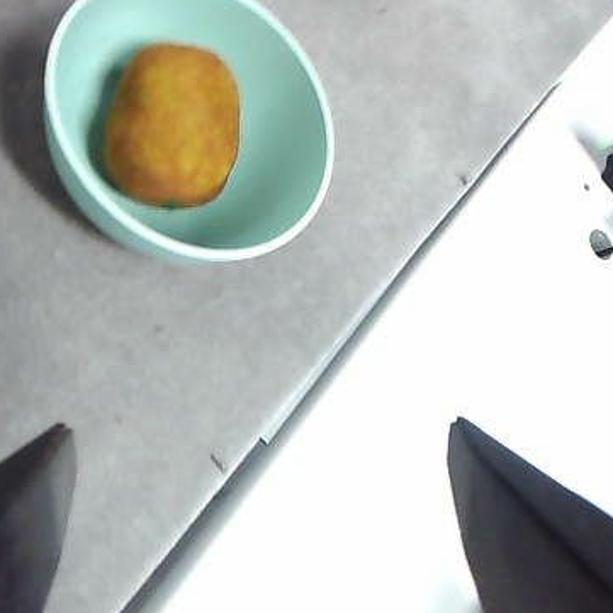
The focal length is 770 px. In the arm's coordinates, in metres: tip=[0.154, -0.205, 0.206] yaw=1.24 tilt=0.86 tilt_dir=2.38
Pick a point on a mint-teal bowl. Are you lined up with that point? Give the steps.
Mint-teal bowl: at (277, 180)
Where the gripper would land if lowered straight down: (43, 526)
Error right in the image ≈ 0.078 m
Error up in the image ≈ 0.141 m
Image right, in the arm's axes = (cos(yaw), sin(yaw)) = (cos(1.24), sin(1.24)) = (0.325, 0.946)
Image up, in the arm's axes = (-sin(yaw), cos(yaw)) = (-0.946, 0.325)
Move = error right × image right + error up × image up = 0.078 × (0.325, 0.946) + 0.141 × (-0.946, 0.325) = (-0.108, 0.120) m
Target = tip + move = (0.154, -0.205) + (-0.108, 0.120) = (0.046, -0.085) m
Length of the move = √((-0.108)² + 0.120²) = 0.161 m
Lined up (within 0.02 m)? 0.161 ≥ 0.02, so no
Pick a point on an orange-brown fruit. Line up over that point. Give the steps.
Orange-brown fruit: at (170, 123)
Where the gripper would land if lowered straight down: (43, 526)
Error right in the image ≈ 0.025 m
Error up in the image ≈ 0.147 m
Image right, in the arm's axes = (cos(yaw), sin(yaw)) = (cos(1.24), sin(1.24)) = (0.325, 0.946)
Image up, in the arm's axes = (-sin(yaw), cos(yaw)) = (-0.946, 0.325)
Move = error right × image right + error up × image up = 0.025 × (0.325, 0.946) + 0.147 × (-0.946, 0.325) = (-0.131, 0.071) m
Target = tip + move = (0.154, -0.205) + (-0.131, 0.071) = (0.023, -0.134) m
Length of the move = √((-0.131)² + 0.071²) = 0.149 m
Lined up already (within 0.02 m)? 0.149 ≥ 0.02, so no
